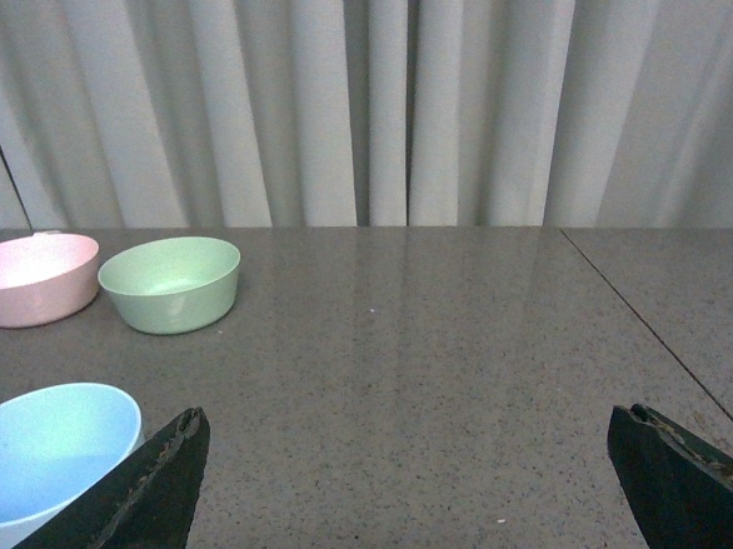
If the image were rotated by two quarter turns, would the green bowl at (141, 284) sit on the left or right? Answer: Right
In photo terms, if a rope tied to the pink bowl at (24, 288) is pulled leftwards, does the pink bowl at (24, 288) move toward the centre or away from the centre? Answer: Away from the centre
